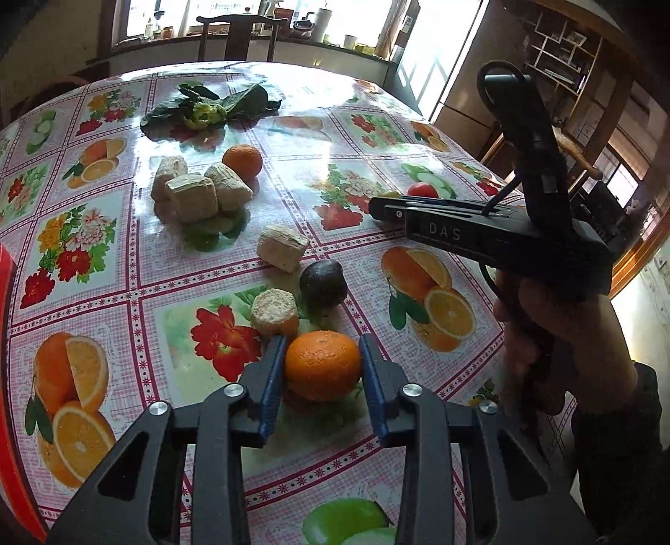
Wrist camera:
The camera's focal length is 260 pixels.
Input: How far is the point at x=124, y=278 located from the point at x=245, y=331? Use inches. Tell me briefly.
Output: Around 3.4 inches, point to point.
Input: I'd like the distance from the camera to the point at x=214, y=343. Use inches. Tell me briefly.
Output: It's roughly 4.8 inches from the lens.
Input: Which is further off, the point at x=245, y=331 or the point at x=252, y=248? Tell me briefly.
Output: I'd go with the point at x=252, y=248.
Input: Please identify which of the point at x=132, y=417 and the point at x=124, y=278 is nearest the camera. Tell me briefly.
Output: The point at x=132, y=417 is nearer the lens.
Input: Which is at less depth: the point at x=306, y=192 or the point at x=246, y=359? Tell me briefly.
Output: The point at x=246, y=359 is closer to the camera.
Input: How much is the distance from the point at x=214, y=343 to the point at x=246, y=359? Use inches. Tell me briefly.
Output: Best guess: 0.7 inches.
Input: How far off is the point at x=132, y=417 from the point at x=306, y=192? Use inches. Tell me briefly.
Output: Just about 8.1 inches.
